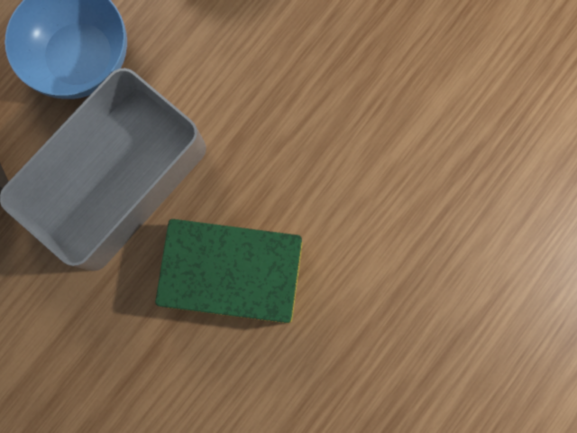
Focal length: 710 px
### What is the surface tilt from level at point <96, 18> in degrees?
37

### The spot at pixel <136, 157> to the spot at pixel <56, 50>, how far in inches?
4.7

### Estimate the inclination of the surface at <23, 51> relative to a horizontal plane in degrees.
54

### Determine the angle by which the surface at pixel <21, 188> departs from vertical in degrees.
0

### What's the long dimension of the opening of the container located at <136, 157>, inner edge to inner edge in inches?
5.7

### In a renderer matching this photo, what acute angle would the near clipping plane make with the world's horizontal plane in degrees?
9

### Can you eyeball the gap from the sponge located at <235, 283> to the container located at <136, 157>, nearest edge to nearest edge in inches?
0.9

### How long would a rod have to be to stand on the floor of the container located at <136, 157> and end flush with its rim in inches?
1.9

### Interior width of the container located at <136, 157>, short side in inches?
3.3

